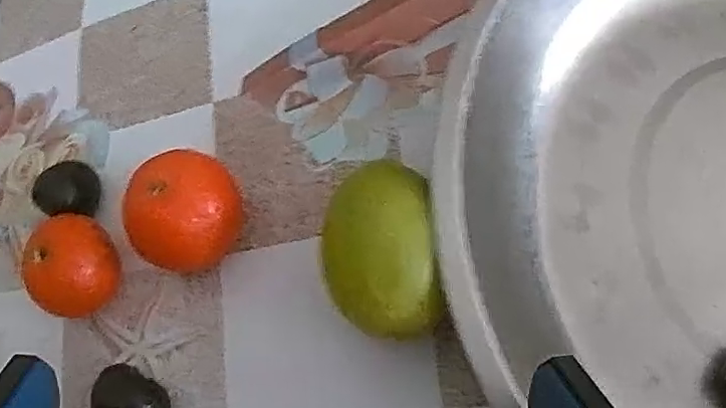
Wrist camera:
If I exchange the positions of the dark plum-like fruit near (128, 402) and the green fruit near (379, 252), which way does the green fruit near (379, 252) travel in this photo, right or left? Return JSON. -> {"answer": "left"}
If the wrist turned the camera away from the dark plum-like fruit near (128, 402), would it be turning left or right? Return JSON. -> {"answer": "right"}
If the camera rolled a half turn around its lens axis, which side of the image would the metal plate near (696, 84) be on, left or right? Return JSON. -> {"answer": "left"}
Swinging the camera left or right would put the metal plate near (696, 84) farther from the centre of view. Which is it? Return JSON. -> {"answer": "left"}
